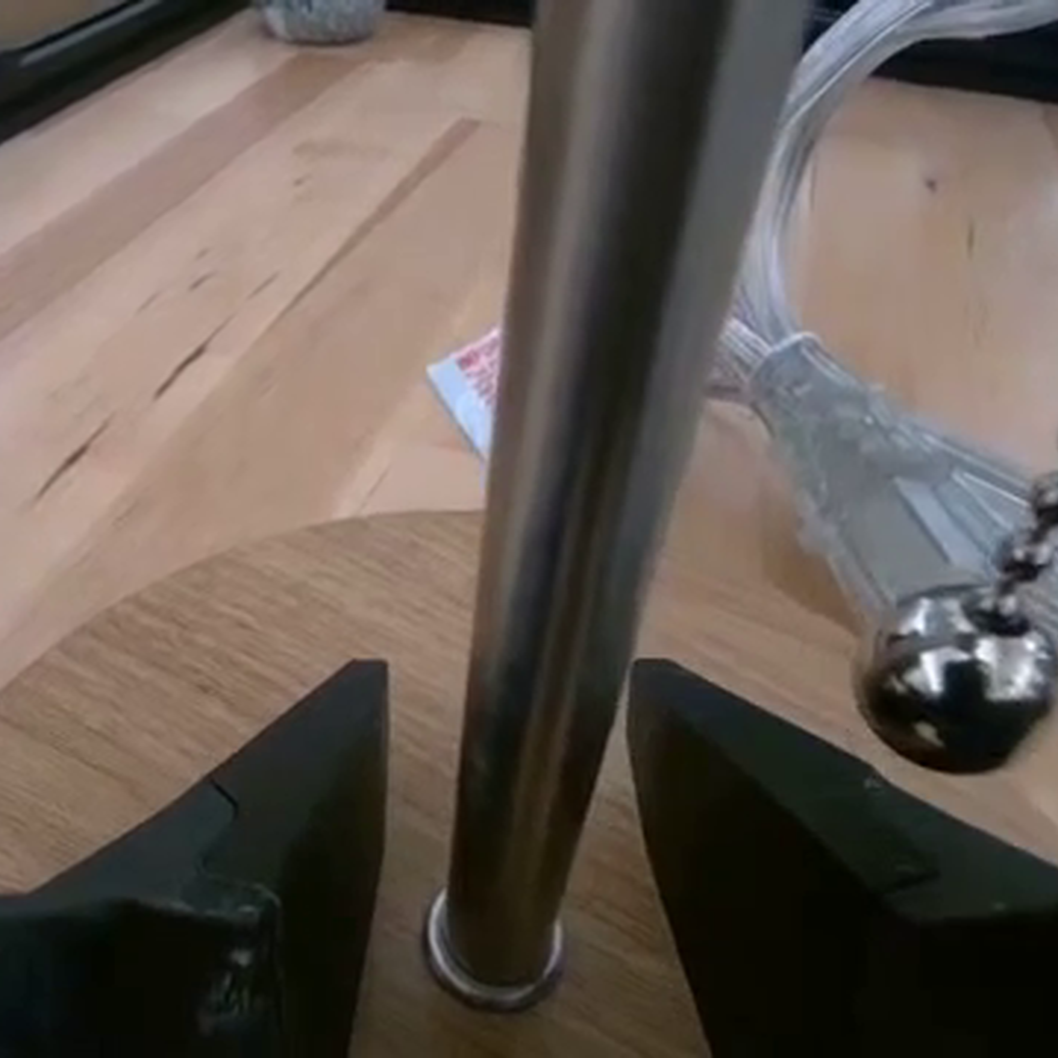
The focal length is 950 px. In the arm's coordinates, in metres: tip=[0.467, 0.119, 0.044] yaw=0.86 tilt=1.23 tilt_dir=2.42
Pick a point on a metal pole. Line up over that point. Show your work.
Metal pole: at (589, 474)
Where the gripper would land: (488, 934)
Offset right in the image ≈ -0.002 m
Offset up in the image ≈ -0.025 m (measured parallel to the ground, though from here the point appears above the landing spot)
Image right, in the arm's axes = (cos(yaw), sin(yaw)) = (cos(0.86), sin(0.86)) = (0.652, 0.758)
Image up, in the arm's axes = (-sin(yaw), cos(yaw)) = (-0.758, 0.652)
Move = offset right × image right + offset up × image up = -0.002 × (0.652, 0.758) + (-0.025) × (-0.758, 0.652) = (0.018, -0.018) m
Goal = tip + move = (0.467, 0.119) + (0.018, -0.018) = (0.485, 0.101) m
Distance to move = √(0.018² + (-0.018)²) = 0.025 m
Already lined up (within 0.02 m)? 0.025 ≥ 0.02, so no
